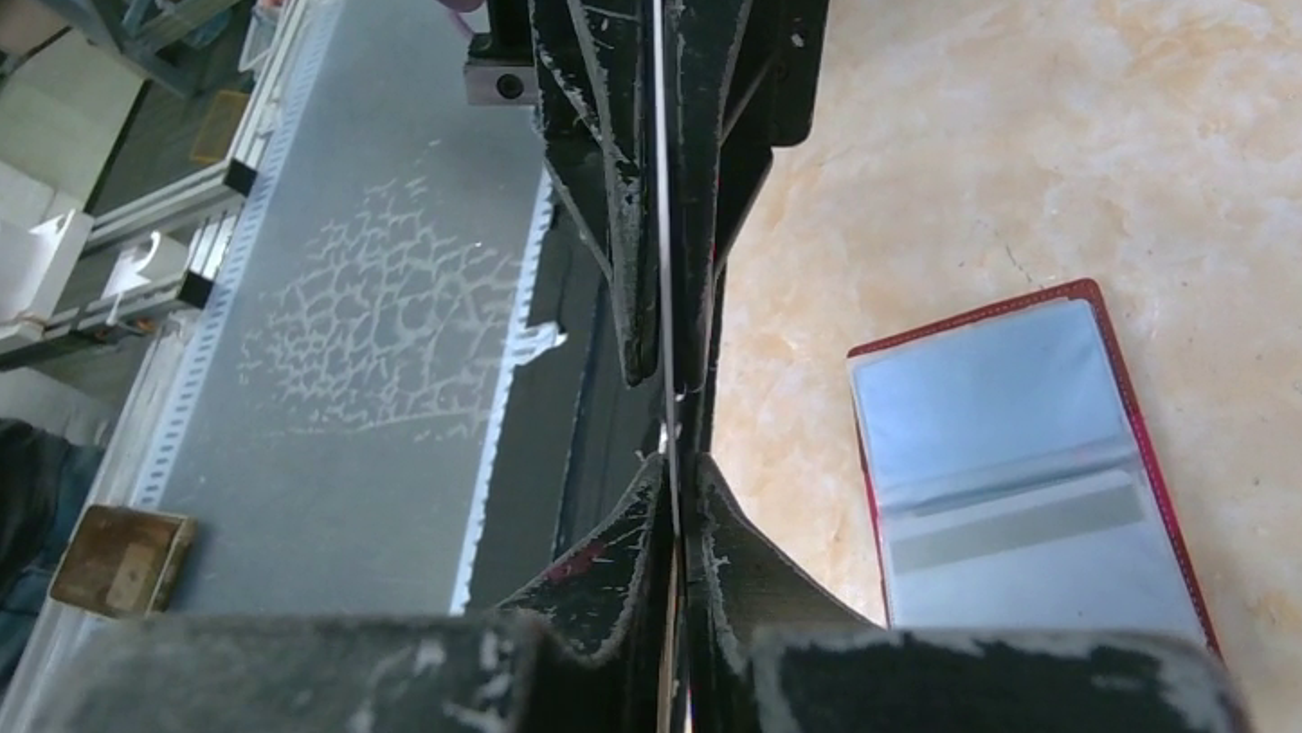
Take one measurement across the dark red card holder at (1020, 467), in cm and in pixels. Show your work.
True size ≈ 10.0 cm
Edge pixels: (878, 545), (1158, 465)
Size in the image = sqrt((1158 - 878)^2 + (545 - 465)^2) = 291 px
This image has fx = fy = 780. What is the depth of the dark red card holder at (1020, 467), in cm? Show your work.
Depth = focal length * true size / size in the image = 780 * 10.0 / 291 = 26.8 cm
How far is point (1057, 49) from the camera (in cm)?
35.4
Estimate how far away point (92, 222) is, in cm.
86.9
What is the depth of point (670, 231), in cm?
11.5
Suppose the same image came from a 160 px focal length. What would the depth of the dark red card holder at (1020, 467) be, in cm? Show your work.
Depth = focal length * true size / size in the image = 160 * 10.0 / 291 = 5.5 cm
